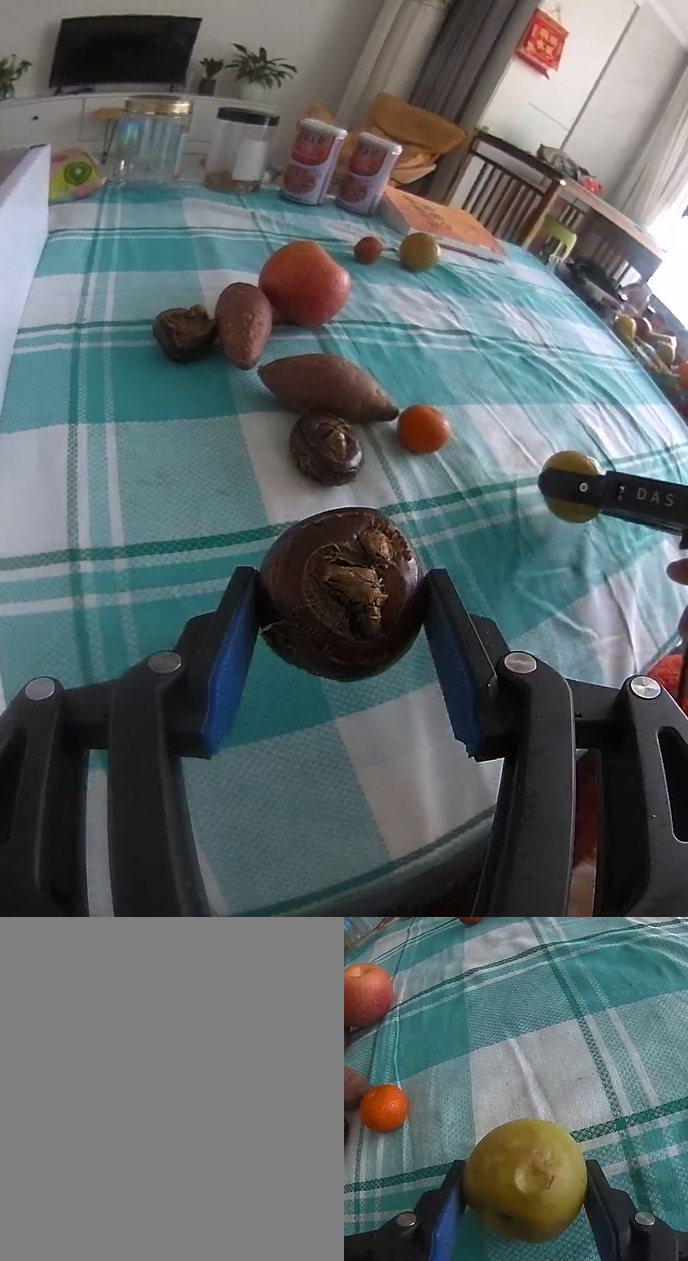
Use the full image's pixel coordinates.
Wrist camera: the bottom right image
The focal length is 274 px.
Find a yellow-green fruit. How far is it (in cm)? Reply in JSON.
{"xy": [525, 1180], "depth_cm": 8.9}
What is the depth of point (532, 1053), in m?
0.170
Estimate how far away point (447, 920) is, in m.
0.331
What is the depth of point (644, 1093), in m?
0.137
